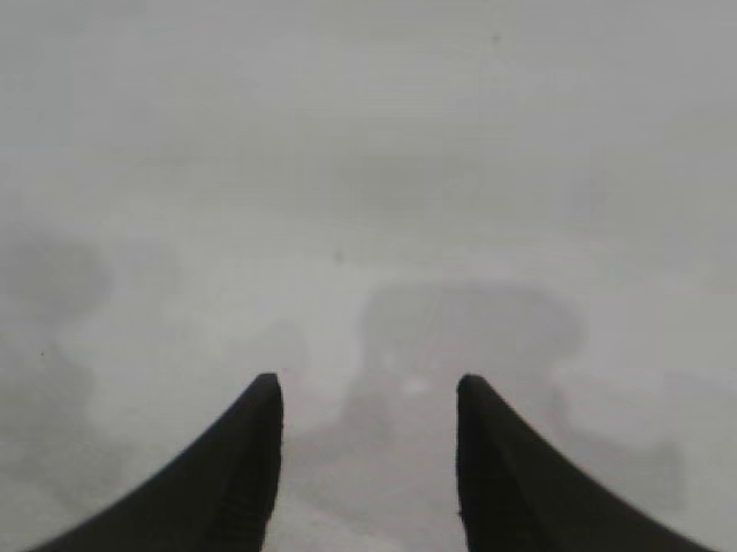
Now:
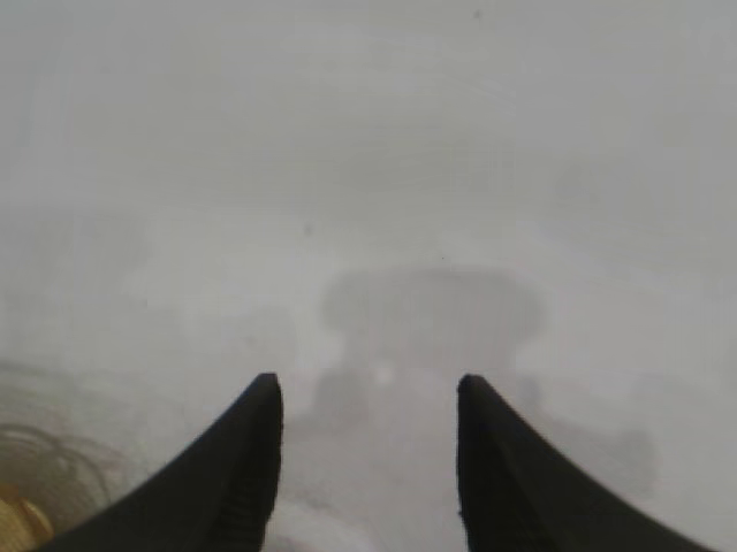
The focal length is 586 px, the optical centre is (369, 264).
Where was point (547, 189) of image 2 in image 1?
[569, 203]
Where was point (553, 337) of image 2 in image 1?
[580, 350]
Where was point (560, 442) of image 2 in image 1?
[590, 454]
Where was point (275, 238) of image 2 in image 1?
[305, 259]
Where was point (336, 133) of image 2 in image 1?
[361, 156]
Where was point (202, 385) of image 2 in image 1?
hidden
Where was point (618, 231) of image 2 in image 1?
[642, 243]
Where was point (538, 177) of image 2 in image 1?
[560, 192]
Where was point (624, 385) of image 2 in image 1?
[653, 396]
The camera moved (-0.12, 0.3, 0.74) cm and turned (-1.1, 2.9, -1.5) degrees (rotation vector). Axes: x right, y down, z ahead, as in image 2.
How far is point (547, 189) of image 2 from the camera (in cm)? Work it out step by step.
Match in image 1: (569, 203)
Lens distortion: small
Corrected for the turn = (569, 203) rotated by (1.1, -2.9, 1.5) degrees = (538, 197)
Shift in x = 538 − 547 = -9 px, too small to triangulate
Depth ≈ 24.4 cm
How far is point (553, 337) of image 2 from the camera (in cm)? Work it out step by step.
Match in image 1: (580, 350)
Lens distortion: small
Corrected for the turn = (580, 350) rotated by (1.1, -2.9, 1.5) degrees = (544, 342)
Shift in x = 544 − 553 = -9 px, too small to triangulate
Depth ≈ 23.3 cm
